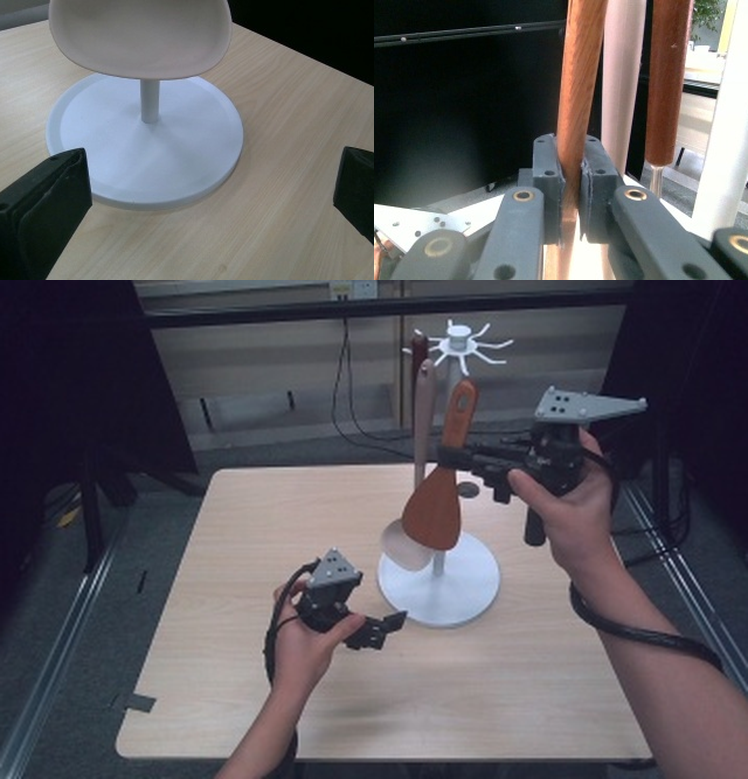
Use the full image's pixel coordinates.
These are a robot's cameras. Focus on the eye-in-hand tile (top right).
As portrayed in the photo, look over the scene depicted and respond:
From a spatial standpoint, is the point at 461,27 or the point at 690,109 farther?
the point at 690,109

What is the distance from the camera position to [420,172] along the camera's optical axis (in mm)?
1247

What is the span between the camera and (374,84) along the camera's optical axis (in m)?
1.01

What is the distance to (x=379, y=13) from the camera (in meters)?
0.93

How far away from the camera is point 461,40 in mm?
1118

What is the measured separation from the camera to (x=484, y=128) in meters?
1.34

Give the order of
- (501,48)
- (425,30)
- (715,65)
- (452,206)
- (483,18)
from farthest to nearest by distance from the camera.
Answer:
(452,206), (715,65), (501,48), (483,18), (425,30)

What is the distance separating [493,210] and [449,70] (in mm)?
831

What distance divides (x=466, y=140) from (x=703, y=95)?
43.71 inches

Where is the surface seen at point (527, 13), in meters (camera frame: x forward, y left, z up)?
(1.238, 0.166, 0.626)

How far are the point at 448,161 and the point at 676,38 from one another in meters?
1.35

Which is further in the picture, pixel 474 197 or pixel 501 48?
pixel 474 197

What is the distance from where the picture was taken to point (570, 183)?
9.1cm

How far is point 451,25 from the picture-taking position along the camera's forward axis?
1073 millimetres

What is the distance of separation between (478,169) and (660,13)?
4.604ft

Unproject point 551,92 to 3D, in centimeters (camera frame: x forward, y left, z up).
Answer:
(148.0, 6.1, 27.6)

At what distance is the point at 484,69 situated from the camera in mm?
1225
